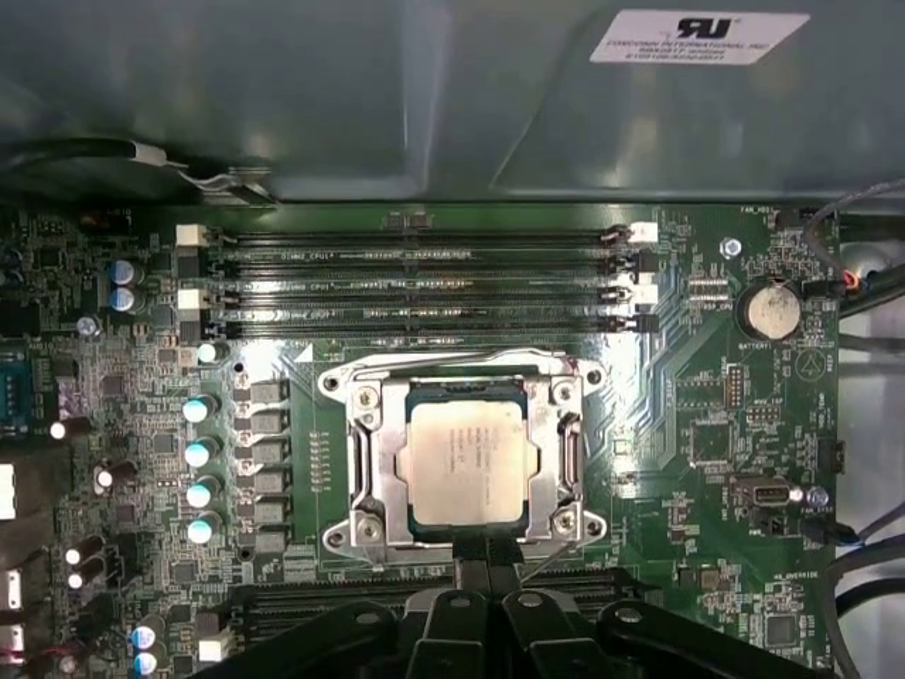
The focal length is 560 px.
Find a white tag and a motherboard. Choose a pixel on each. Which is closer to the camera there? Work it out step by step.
White tag: pixel (642, 36), depth: about 9.1 cm
Motherboard: pixel (265, 403), depth: about 19.8 cm
Comparison: 9.1 < 19.8
Closer: white tag
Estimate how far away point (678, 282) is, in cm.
20.8
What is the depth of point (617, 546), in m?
0.210
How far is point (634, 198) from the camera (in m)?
0.202
